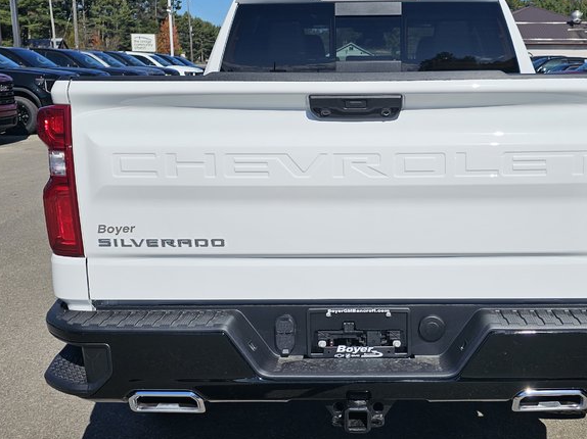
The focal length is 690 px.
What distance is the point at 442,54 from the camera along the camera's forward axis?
3756mm

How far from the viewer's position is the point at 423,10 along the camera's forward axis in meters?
3.75

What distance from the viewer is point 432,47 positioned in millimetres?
3778

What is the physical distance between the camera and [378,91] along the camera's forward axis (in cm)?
233

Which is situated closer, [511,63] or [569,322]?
[569,322]

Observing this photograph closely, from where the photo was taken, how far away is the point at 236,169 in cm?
240

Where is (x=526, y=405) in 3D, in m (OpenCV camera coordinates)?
(0.85, 0.68, 2.45)

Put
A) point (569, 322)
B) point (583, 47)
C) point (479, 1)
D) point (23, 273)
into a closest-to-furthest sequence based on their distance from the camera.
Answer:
point (569, 322)
point (479, 1)
point (23, 273)
point (583, 47)

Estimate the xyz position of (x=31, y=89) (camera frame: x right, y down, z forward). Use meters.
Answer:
(-5.77, -2.90, 15.92)

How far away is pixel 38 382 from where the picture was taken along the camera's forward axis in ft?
13.3

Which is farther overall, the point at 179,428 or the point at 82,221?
the point at 179,428

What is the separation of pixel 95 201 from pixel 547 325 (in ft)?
5.34

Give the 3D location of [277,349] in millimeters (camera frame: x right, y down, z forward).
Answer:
(-53, 473, 2530)

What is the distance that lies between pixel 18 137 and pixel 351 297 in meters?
15.7

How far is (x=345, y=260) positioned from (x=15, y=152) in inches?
493

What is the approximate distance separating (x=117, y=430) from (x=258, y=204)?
169cm

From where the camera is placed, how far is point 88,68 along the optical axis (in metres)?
19.5

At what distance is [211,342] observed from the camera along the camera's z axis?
244cm

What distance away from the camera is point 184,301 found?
2.53 metres

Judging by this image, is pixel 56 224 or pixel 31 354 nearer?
pixel 56 224

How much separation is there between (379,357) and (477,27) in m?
2.19

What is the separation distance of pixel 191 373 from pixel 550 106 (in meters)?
1.57

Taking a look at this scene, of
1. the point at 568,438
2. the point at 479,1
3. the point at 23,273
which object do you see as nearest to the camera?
the point at 568,438
